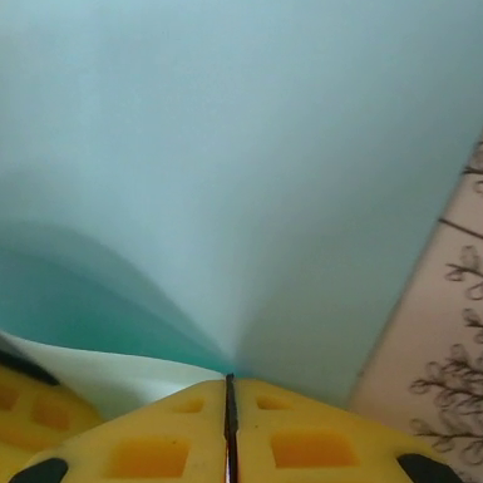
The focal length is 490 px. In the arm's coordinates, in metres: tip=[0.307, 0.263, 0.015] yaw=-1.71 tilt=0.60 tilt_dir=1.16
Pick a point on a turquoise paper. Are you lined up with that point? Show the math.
Turquoise paper: at (225, 114)
Where the gripper would land if lowered straight down: (240, 390)
Offset right in the image: about -0.001 m
Offset up in the image: about 0.053 m
Image right, in the arm's axes = (cos(yaw), sin(yaw)) = (cos(-1.71), sin(-1.71)) = (-0.139, -0.990)
Image up, in the arm's axes = (-sin(yaw), cos(yaw)) = (0.990, -0.139)
Move = offset right * image right + offset up * image up = -0.001 * (-0.139, -0.990) + 0.053 * (0.990, -0.139) = (0.053, -0.006) m
Target = tip + move = (0.307, 0.263) + (0.053, -0.006) = (0.360, 0.257) m
Length of the move = sqrt(0.053^2 + (-0.006)^2) = 0.053 m
Lined up (within 0.02 m)? 0.053 >= 0.02, so no
